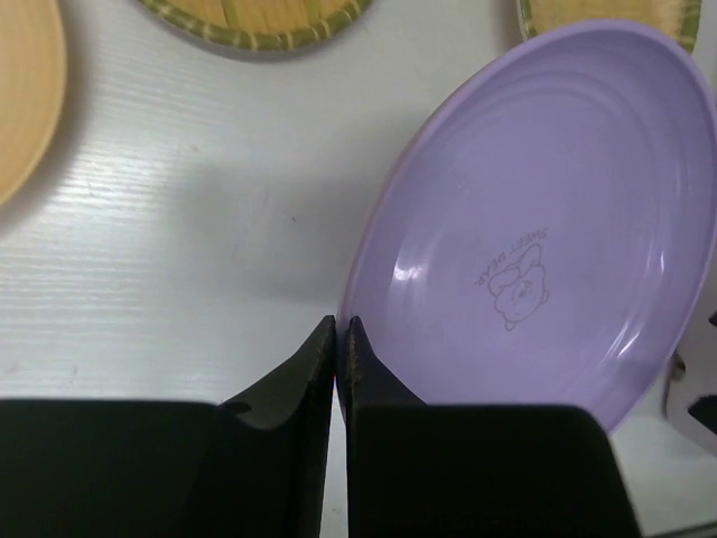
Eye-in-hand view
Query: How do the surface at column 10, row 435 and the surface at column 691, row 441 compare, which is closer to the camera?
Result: the surface at column 10, row 435
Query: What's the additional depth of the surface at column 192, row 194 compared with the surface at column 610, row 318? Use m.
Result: 0.033 meters
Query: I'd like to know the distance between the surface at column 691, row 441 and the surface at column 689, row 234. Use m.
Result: 0.372 meters
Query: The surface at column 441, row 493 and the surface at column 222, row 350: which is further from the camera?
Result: the surface at column 222, row 350
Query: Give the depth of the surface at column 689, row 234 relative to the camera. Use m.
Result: 0.208 meters
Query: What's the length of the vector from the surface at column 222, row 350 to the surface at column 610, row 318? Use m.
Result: 0.218 meters
